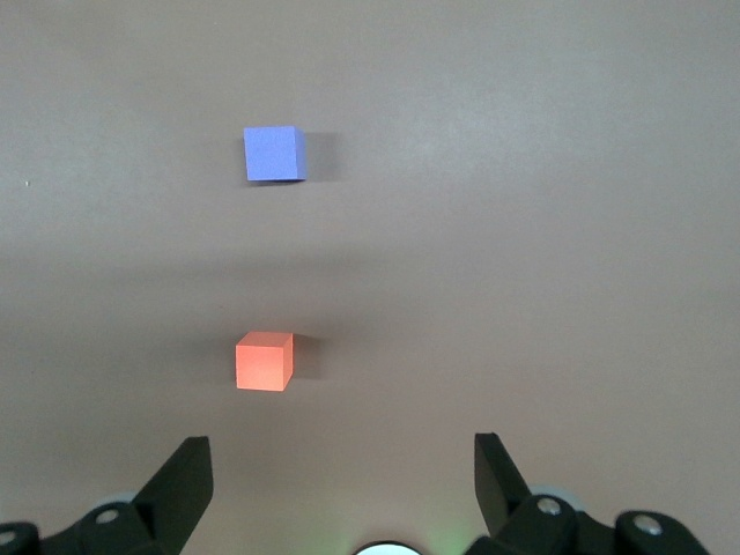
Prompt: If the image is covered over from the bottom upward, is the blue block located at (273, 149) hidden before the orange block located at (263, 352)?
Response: No.

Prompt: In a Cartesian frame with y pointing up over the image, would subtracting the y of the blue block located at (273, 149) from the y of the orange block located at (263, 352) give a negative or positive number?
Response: Negative.

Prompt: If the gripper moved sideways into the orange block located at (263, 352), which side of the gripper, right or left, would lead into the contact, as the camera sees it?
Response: Left.

